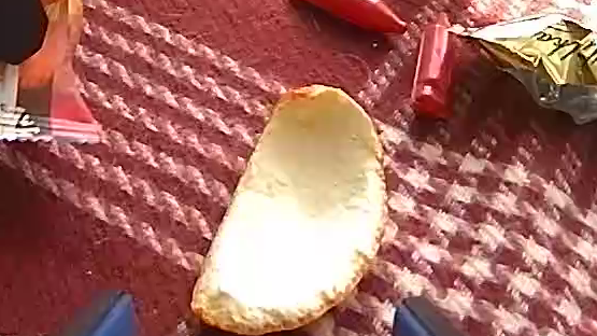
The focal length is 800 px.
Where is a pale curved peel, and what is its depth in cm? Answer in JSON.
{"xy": [301, 227], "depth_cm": 18.7}
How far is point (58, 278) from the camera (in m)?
0.190
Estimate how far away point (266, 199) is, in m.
0.192
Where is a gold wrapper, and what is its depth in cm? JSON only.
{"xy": [558, 57], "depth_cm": 22.4}
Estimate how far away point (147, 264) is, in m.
0.194
